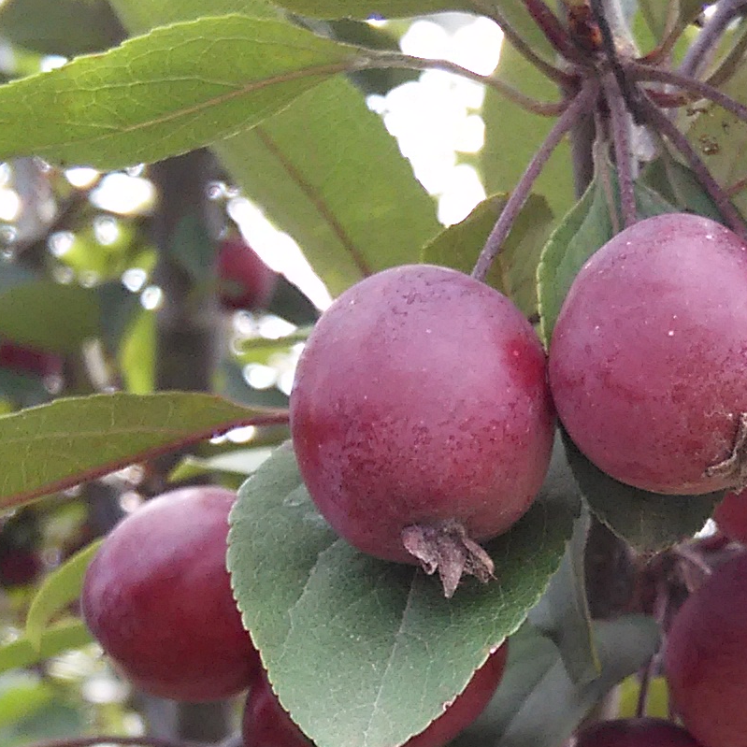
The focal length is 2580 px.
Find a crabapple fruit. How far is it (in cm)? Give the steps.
Pixel: (424, 420)
Endpoints: (412, 261), (442, 590)
Span in pixels = √((442 - 412)² + (590 - 261)²) = 330 px
True span ≈ 2.8 cm
Depth = focal length × true span / span in pixels = 2580 × 2.8 / 330 = 21.9 cm
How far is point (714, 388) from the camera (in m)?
0.219
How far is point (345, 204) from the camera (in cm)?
31.6
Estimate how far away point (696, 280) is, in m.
0.220
